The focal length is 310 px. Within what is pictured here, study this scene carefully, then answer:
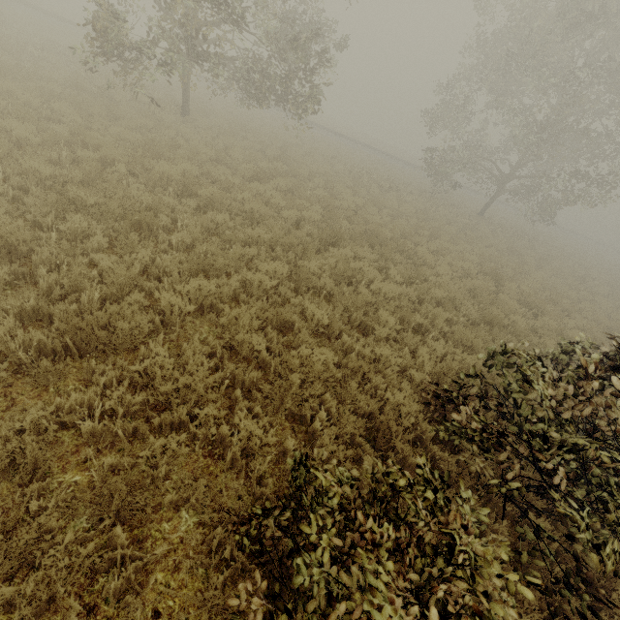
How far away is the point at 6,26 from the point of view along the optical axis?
17.0 metres

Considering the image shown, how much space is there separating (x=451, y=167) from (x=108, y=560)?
2685 centimetres

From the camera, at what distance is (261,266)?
6375 mm

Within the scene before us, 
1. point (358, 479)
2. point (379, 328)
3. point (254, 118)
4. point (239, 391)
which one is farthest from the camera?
point (254, 118)

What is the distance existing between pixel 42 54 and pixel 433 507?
22560 mm

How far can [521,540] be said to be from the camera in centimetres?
363

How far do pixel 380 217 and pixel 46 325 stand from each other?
12.8 meters

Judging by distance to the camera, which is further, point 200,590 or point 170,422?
point 170,422

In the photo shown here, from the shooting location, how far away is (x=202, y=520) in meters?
3.10

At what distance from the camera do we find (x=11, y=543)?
2.54 metres

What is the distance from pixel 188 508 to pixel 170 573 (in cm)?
52

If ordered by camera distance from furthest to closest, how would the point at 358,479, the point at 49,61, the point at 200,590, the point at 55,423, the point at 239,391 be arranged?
1. the point at 49,61
2. the point at 239,391
3. the point at 55,423
4. the point at 200,590
5. the point at 358,479

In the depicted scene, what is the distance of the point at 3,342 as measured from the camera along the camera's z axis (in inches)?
142

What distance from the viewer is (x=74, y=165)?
7.59 meters

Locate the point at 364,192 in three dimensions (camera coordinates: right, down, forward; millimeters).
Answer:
(2982, -6413, 16891)

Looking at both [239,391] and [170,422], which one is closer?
[170,422]

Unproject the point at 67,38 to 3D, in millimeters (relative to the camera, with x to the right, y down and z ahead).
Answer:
(-16537, -18517, 21125)

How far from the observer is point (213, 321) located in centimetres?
546

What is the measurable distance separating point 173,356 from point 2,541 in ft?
7.41

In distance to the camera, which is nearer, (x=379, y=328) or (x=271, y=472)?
(x=271, y=472)

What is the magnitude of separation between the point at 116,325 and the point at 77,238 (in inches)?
109

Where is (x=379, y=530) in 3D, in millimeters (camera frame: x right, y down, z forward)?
(436, 1387, 1951)

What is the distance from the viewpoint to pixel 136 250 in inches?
226
